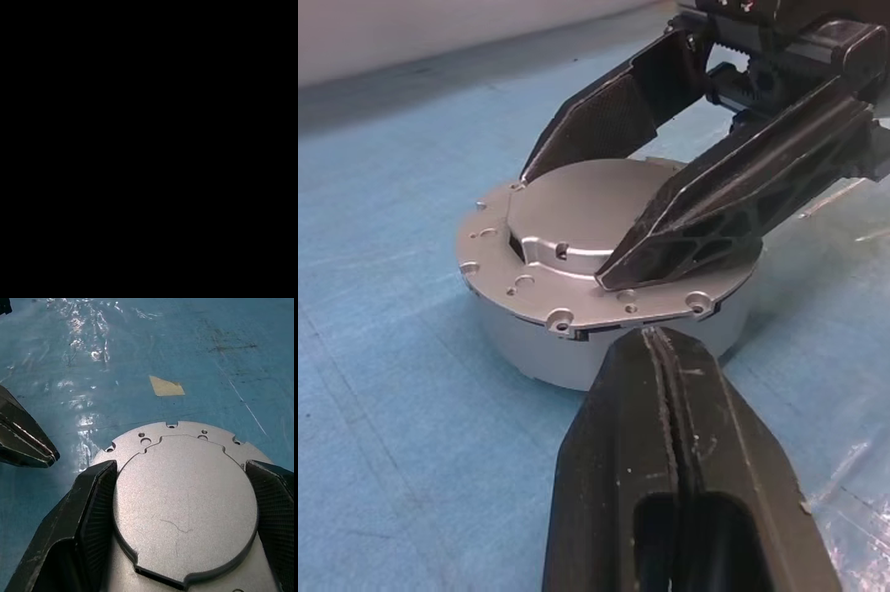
the spot at pixel (234,359) z distance from camera: 0.24 meters
the spot at pixel (182,555) depth estimate: 0.07 meters
the lid seen at (185,507) distance from viewpoint: 0.08 meters
